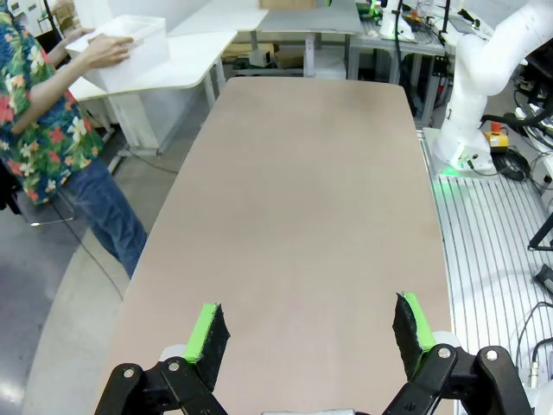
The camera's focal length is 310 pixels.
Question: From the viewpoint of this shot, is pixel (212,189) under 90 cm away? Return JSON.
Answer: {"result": true}

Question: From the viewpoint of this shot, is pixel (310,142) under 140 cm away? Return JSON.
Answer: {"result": true}

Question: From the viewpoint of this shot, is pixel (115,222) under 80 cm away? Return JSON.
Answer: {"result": false}

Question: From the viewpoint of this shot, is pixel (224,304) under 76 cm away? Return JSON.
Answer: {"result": true}

